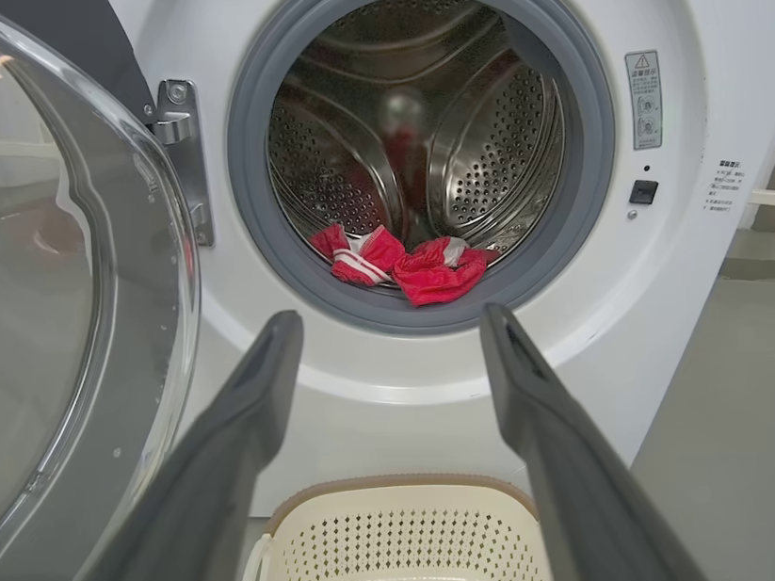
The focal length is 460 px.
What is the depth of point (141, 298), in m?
0.262
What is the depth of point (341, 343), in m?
0.458
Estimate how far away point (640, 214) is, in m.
0.419
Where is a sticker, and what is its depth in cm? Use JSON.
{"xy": [641, 61], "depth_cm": 36.1}
